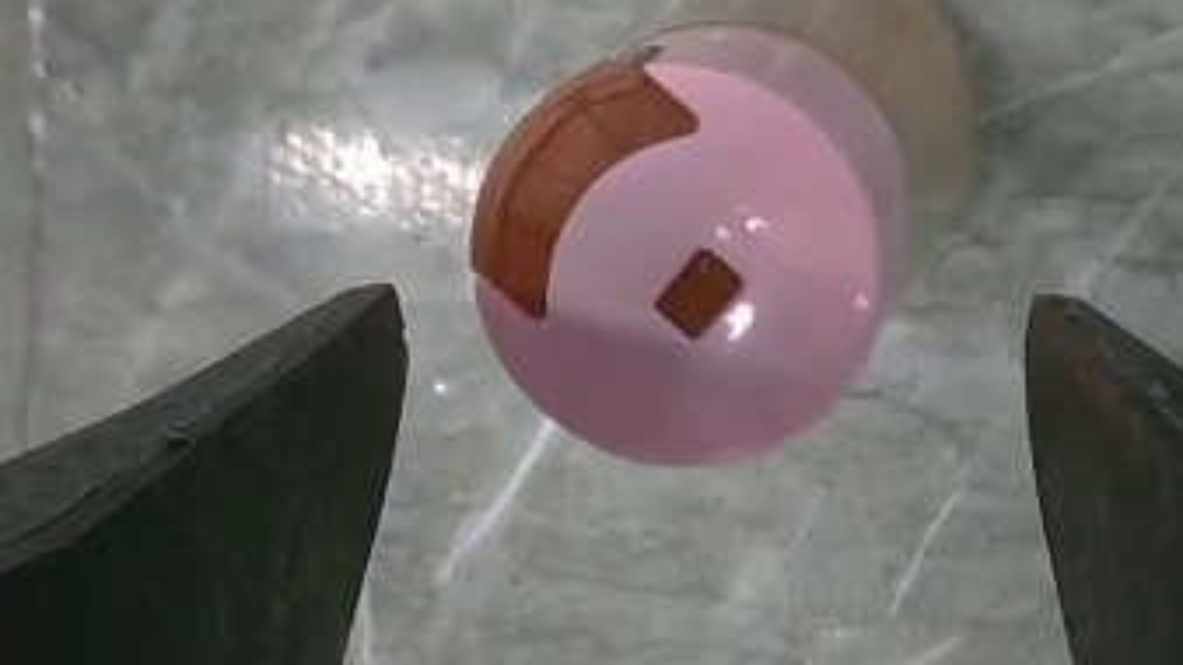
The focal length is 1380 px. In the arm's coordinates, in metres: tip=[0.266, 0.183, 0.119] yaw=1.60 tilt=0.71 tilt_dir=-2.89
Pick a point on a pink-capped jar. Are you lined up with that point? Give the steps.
Pink-capped jar: at (701, 229)
Where the gripper would land if lowered vertically: (707, 322)
Error right in the picture ~ -0.001 m
Error up in the picture ~ 0.010 m
Picture right, in the arm's axes = (cos(yaw), sin(yaw)) = (cos(1.60), sin(1.60)) = (-0.029, 1.000)
Picture up, in the arm's axes = (-sin(yaw), cos(yaw)) = (-1.000, -0.029)
Move = error right * picture right + error up * picture up = -0.001 * (-0.029, 1.000) + 0.010 * (-1.000, -0.029) = (-0.010, -0.001) m
New position = tip + move = (0.266, 0.183) + (-0.010, -0.001) = (0.256, 0.182) m
Length of the move = sqrt((-0.010)**2 + (-0.001)**2) = 0.010 m
Lined up (within 0.02 m)? 0.010 < 0.02, so yes
